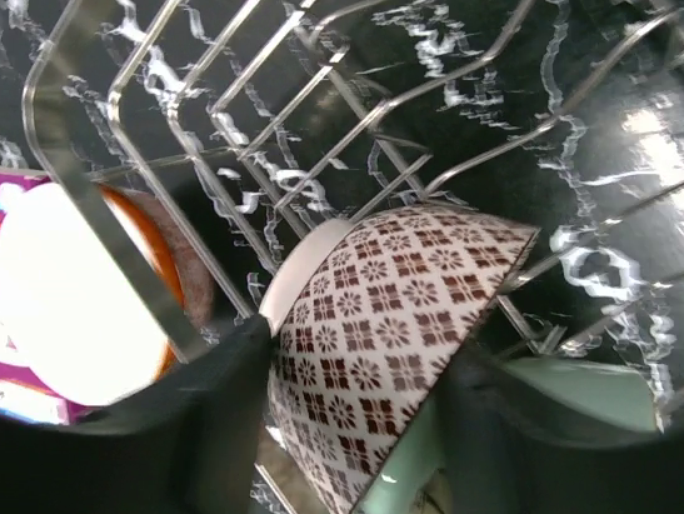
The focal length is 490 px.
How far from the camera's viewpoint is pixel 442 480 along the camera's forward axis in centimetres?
13.5

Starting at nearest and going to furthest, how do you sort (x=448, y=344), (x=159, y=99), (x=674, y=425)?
(x=448, y=344)
(x=674, y=425)
(x=159, y=99)

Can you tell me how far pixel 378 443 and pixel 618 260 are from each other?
0.519 feet

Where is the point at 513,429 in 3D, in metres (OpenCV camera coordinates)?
(0.027, 0.027, 0.074)

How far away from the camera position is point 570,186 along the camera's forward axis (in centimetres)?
21.2

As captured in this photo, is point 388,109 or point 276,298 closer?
point 276,298

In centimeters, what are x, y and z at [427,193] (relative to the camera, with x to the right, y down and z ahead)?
(4.2, -3.1, 23.9)

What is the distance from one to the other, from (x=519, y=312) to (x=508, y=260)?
0.407ft

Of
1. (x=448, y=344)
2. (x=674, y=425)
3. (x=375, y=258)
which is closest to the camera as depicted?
(x=448, y=344)

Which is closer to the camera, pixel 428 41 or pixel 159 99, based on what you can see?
pixel 428 41

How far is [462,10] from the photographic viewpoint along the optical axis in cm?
21.4

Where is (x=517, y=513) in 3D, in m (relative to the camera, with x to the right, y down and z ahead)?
(0.027, 0.039, 0.072)

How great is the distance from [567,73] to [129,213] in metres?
0.206

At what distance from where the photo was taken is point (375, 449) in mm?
110

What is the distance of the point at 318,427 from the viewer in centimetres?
12.3

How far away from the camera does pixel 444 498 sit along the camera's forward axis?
133mm

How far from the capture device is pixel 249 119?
27.1cm

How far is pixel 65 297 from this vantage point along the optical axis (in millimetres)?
251

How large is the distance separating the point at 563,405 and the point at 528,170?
0.157m

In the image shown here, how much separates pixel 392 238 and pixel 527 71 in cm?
12.3

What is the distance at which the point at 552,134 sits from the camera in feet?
0.690

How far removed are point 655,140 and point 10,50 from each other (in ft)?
1.272

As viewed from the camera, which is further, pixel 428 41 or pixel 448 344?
pixel 428 41
